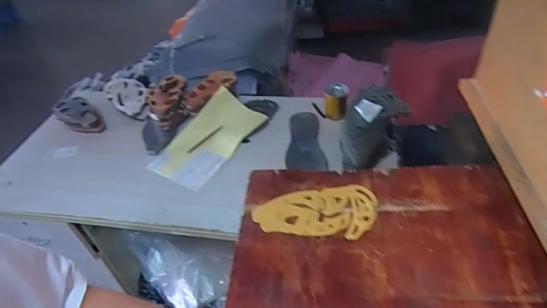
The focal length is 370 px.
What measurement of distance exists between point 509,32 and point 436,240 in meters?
0.42

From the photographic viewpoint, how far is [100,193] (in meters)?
1.06

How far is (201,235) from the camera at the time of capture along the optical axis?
89.2 centimetres

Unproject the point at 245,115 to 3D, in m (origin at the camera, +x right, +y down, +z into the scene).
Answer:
(-0.088, -0.121, 1.162)

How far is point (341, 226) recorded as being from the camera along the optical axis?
27.26 inches

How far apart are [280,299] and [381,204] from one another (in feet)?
0.88

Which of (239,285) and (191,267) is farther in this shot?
(191,267)

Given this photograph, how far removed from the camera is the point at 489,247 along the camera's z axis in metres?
0.62

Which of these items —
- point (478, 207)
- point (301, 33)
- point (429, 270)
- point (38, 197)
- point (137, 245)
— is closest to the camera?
point (429, 270)

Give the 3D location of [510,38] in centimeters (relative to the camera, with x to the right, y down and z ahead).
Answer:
(44.5, -21.7, 69.1)

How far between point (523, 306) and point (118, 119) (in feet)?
3.94

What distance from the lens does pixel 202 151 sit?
1096mm

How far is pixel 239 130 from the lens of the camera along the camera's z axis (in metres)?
1.15

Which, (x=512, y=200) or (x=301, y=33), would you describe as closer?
(x=512, y=200)

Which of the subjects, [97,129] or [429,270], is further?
[97,129]

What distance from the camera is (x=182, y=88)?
119.5 cm

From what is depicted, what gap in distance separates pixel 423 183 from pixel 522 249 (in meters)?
0.20

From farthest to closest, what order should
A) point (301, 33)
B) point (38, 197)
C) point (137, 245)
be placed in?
1. point (301, 33)
2. point (137, 245)
3. point (38, 197)

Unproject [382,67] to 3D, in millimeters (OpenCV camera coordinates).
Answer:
(574, -453, 1941)

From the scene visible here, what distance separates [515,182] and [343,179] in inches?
11.88

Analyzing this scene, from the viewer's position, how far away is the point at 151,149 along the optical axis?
113.4 centimetres

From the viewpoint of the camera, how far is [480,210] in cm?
67.5

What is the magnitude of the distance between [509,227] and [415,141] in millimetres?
970
